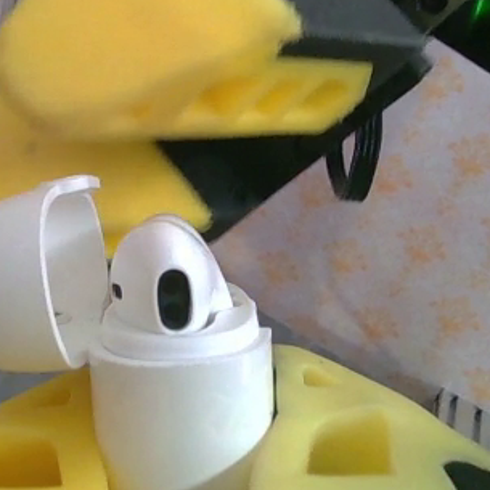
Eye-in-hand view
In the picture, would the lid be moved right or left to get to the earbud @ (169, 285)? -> Right
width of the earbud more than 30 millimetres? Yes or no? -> No
